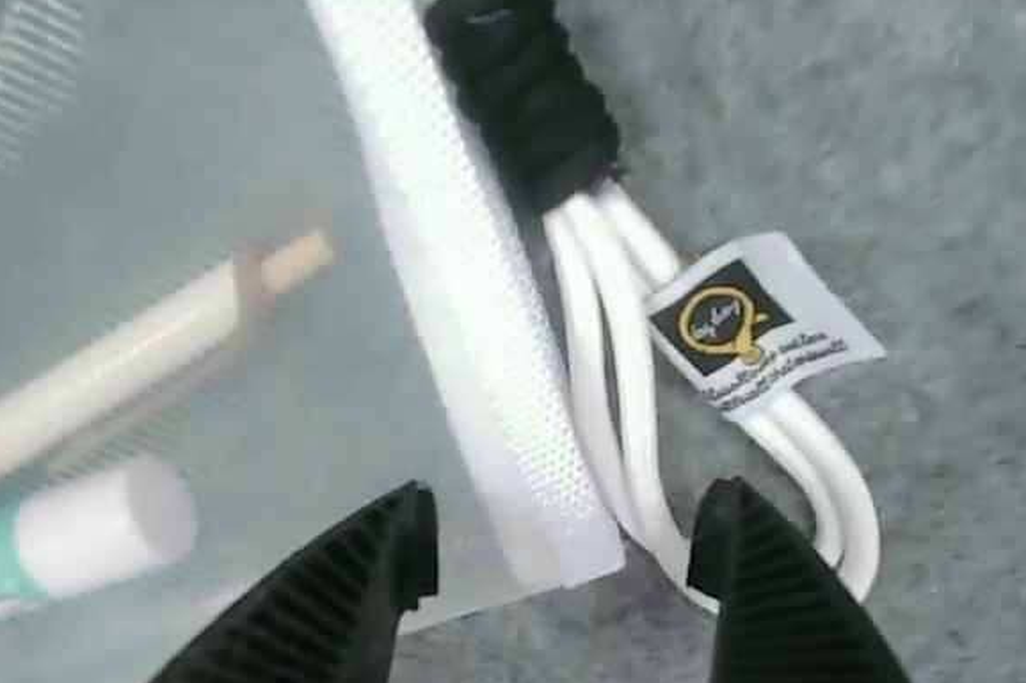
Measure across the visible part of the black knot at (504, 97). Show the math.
Real span ≈ 1.8 cm
Opposite edges: (466, 117), (577, 61)
Span in pixels = √((577 − 466)² + (117 − 61)²) = 124 px
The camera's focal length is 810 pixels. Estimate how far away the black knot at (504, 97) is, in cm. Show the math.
Distance from the camera = focal length × real span / span in pixels = 810 × 1.8 / 124 = 11.8 cm
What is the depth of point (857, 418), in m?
0.149
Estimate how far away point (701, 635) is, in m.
0.168
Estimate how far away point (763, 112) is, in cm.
12.6
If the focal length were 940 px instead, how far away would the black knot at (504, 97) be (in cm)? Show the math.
Distance from the camera = focal length × real span / span in pixels = 940 × 1.8 / 124 = 13.6 cm
